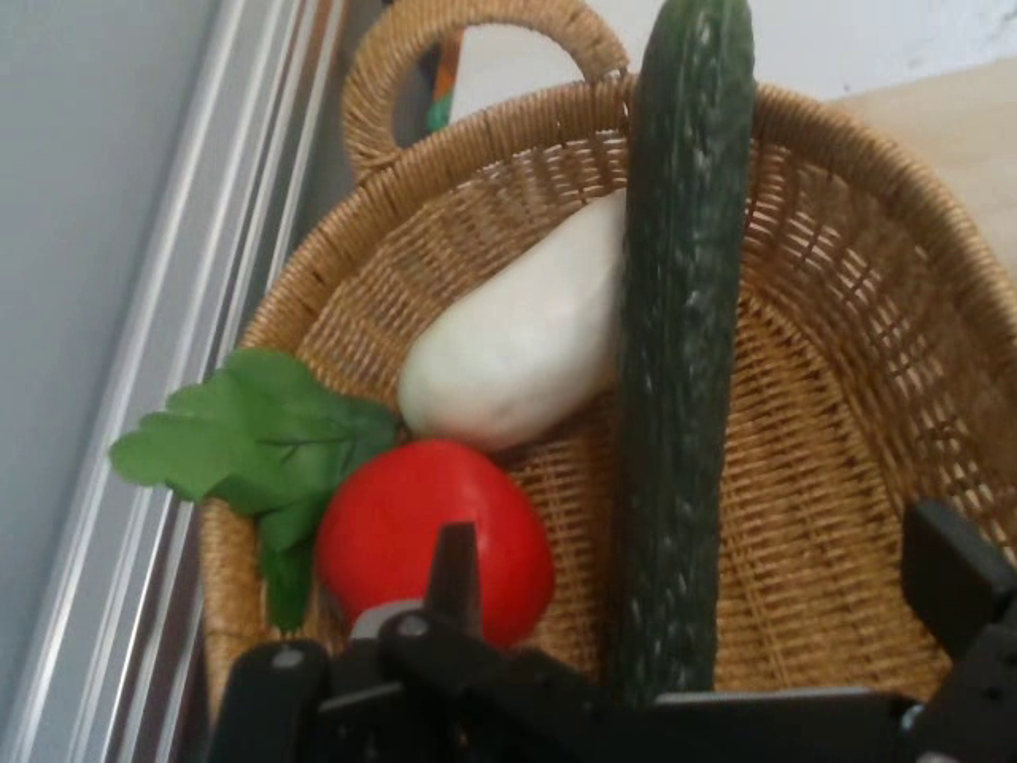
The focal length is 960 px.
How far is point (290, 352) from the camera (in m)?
0.361
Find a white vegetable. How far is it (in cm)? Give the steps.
Location: (517, 350)
Opposite edges: (492, 276), (586, 401)
Size in pixels = √((586 − 492)² + (401 − 276)²) = 156 px
Actual size ≈ 5.6 cm
Depth = focal length × actual size ÷ size in pixels = 960 × 5.6 ÷ 156 = 34.5 cm
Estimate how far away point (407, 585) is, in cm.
30.0
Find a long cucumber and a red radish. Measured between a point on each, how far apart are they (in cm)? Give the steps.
Long cucumber: pixel (680, 320), depth ≈ 29.7 cm
Red radish: pixel (417, 533), depth ≈ 30.4 cm
Difference in the image plane ≈ 10.6 cm
Depth difference = 30.4 − 29.7 = 0.7 cm
Distance = √(difference in the image plane² + depth difference²) = √(10.6² + 0.7²) = 10.6 cm
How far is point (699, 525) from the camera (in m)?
0.296
